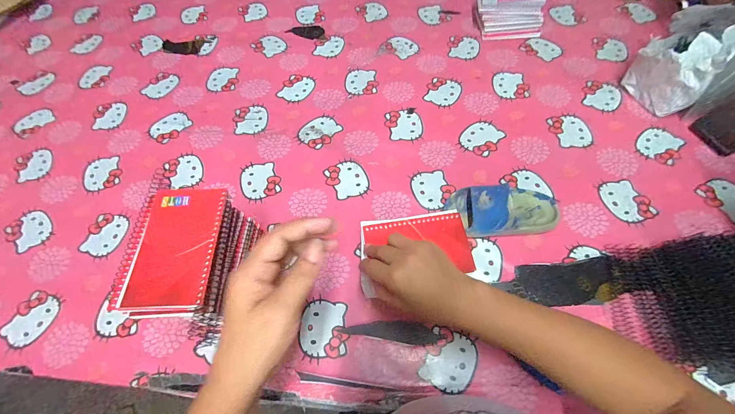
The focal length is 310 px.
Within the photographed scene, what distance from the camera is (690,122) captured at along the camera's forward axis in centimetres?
57.5

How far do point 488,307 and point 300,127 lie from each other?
1.621 ft

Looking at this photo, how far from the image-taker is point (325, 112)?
651 mm

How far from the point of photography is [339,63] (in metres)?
0.723

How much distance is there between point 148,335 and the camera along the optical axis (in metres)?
0.456

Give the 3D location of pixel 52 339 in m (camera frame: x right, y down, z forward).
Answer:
(-0.470, 0.198, 0.461)

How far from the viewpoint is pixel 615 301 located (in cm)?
44.7

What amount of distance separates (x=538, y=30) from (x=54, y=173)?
1.089 meters

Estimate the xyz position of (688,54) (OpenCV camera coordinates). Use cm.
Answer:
(54.4, -25.8, 52.5)

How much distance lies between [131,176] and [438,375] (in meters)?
0.649

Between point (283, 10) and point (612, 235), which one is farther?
point (283, 10)

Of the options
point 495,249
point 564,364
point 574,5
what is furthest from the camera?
point 574,5

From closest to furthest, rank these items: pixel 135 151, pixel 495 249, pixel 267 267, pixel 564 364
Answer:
pixel 267 267
pixel 564 364
pixel 495 249
pixel 135 151

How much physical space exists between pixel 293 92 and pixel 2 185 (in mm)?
592

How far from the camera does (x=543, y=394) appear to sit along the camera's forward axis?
398 mm

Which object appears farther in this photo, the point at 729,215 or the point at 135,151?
the point at 135,151

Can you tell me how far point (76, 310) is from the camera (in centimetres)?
48.0

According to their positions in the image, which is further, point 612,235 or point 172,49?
point 172,49

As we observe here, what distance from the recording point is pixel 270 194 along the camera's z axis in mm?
562

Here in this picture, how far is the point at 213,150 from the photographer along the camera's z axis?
621mm

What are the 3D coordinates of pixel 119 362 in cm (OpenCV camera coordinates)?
(-35.2, 22.0, 43.8)

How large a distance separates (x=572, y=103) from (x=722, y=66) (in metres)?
0.205

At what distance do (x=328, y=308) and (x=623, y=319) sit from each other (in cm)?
42.0
